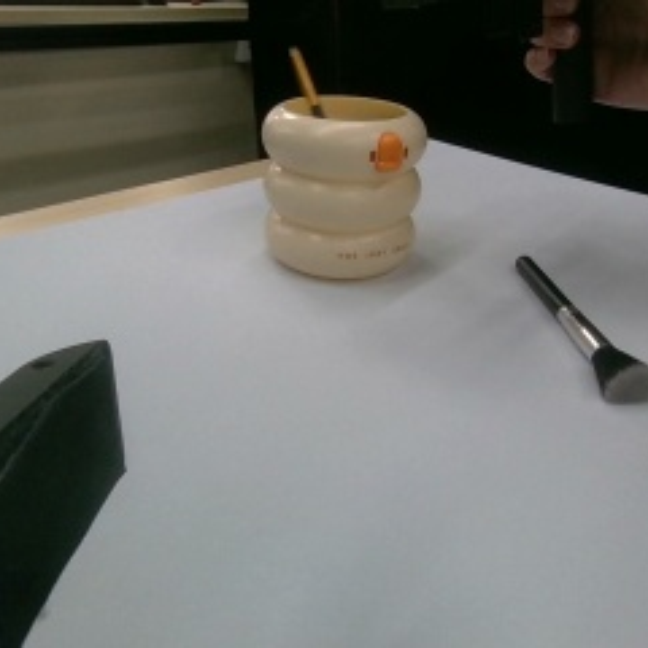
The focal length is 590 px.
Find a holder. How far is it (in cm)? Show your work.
Location: (346, 190)
Endpoints: (268, 169), (421, 188)
Span in pixels = √((421 − 268)² + (188 − 169)²) = 154 px
Physical span ≈ 9.5 cm
Distance from the camera = focal length × physical span / span in pixels = 590 × 9.5 / 154 = 36.4 cm
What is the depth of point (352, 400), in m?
0.27
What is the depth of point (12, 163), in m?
1.41
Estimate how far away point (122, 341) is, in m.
0.30
